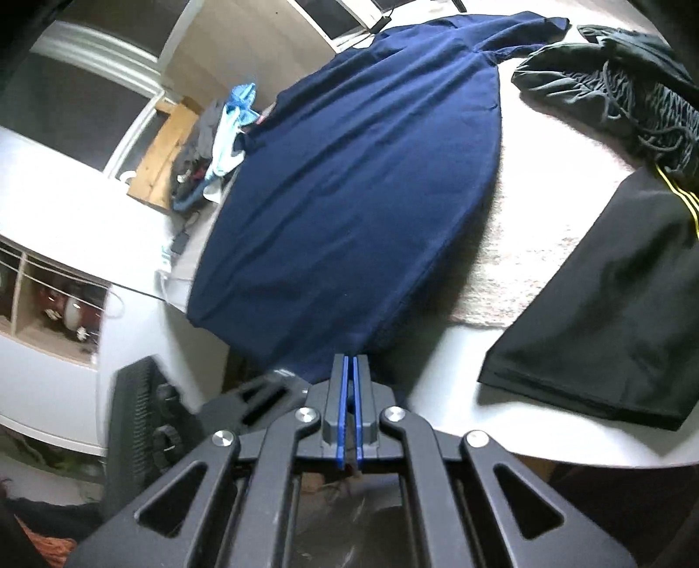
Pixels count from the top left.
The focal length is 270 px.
**Question:** Using depth, how far is the surface at [501, 123] from the surface at [413, 371]?
**Answer:** 0.203 meters.

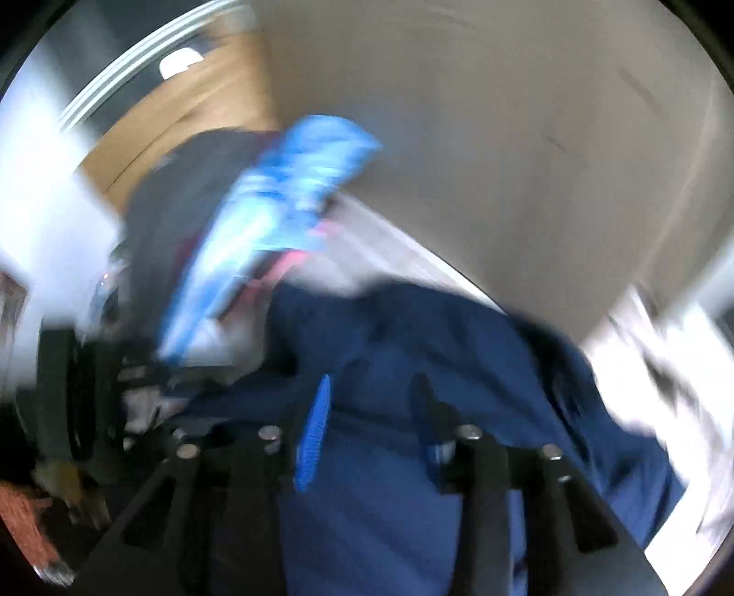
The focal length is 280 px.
**Question:** Using depth, how far is the surface at [338, 375] from the surface at [339, 390]?
**Answer:** 0.010 meters.

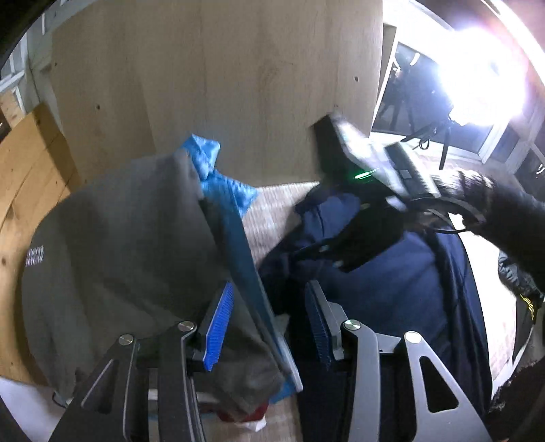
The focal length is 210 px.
**Question:** Using depth, how far is the surface at [277, 235] from the surface at [193, 100]?
**Answer:** 0.244 meters.

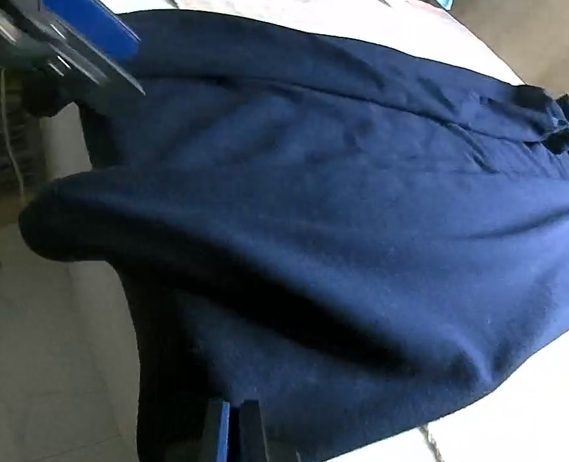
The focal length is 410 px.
**Question:** Using depth, how far is the surface at [68, 209] from the surface at [358, 26]?
**Answer:** 0.333 meters.

